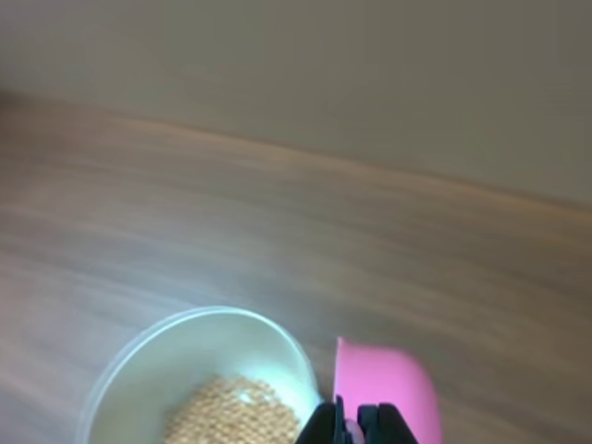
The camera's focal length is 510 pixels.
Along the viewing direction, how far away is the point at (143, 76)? 67.8 cm
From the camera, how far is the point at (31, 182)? 74.0 cm
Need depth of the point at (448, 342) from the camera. 43.1 cm
